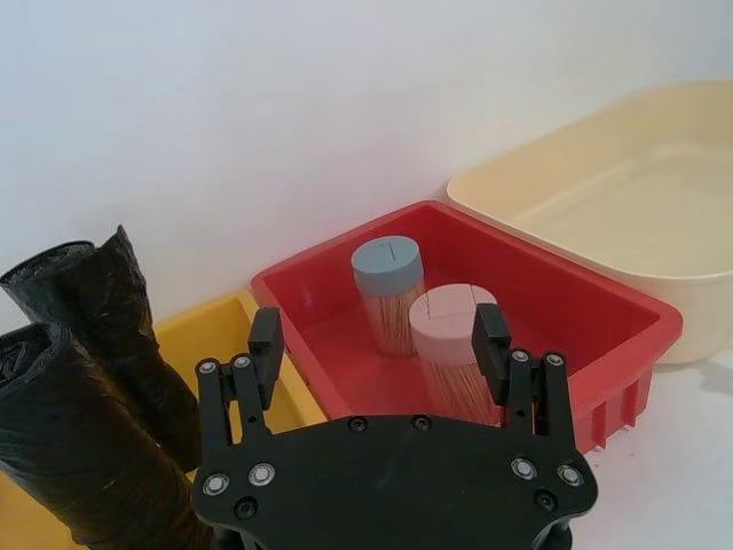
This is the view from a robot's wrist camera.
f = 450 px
### From this vantage point, how far off is the spot at pixel (31, 424)?
(A) 15 cm
(B) 23 cm
(A)

### Find the distance between the spot at pixel (347, 203) and the camera.
(A) 40 cm
(B) 24 cm
(A)

### The spot at pixel (280, 513) and the garbage bag at pixel (68, 447): distance?
(A) 3 cm
(B) 11 cm
(C) 6 cm
(B)

